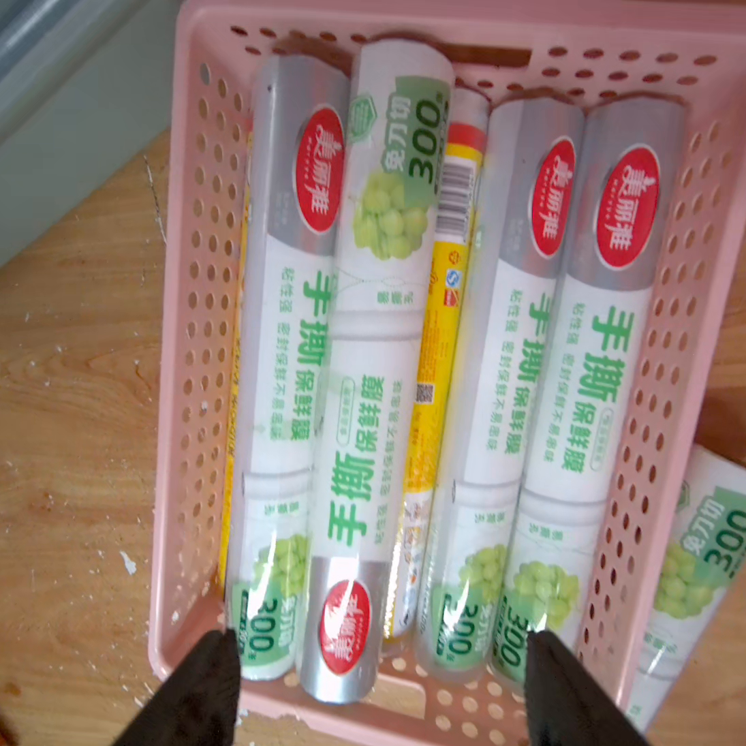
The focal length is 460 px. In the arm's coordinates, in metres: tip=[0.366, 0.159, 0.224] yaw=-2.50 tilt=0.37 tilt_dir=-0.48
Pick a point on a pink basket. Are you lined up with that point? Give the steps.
Pink basket: pixel (705, 55)
Going straight down, the gripper lands at: (443, 454)
Gap right in the picture ≈ 0.104 m
Gap up in the picture ≈ 0.168 m
Picture right, in the arm's axes = (cos(yaw), sin(yaw)) = (cos(-2.50), sin(-2.50)) = (-0.801, -0.598)
Picture up, in the arm's axes = (-sin(yaw), cos(yaw)) = (0.598, -0.801)
Move = gap right * picture right + gap up * picture up = 0.104 * (-0.801, -0.598) + 0.168 * (0.598, -0.801) = (0.017, -0.197) m
Target = tip + move = (0.366, 0.159) + (0.017, -0.197) = (0.383, -0.038) m
Distance to move = sqrt(0.017^2 + (-0.197)^2) = 0.198 m
Lined up (within 0.02 m)? 0.198 >= 0.02, so no
